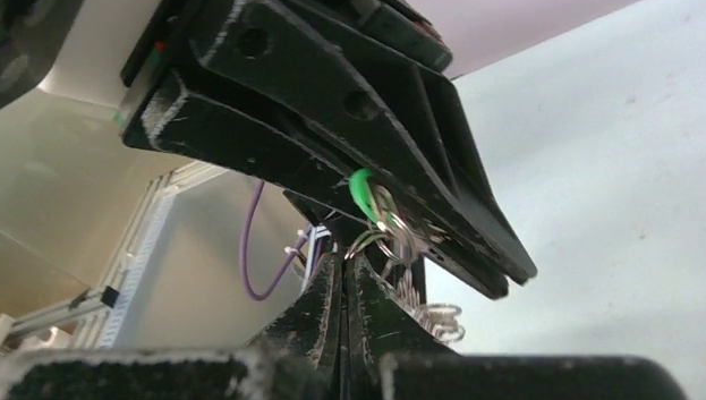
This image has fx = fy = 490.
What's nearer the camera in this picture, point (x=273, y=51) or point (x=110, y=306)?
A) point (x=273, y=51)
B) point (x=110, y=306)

A)

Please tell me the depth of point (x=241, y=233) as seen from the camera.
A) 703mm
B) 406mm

A)

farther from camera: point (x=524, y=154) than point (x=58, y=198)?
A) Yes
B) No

B)

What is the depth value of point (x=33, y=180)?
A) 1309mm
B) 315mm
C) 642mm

A)

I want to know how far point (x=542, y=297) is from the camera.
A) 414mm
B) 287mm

A)

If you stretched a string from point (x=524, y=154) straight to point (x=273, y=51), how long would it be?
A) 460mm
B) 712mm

A)

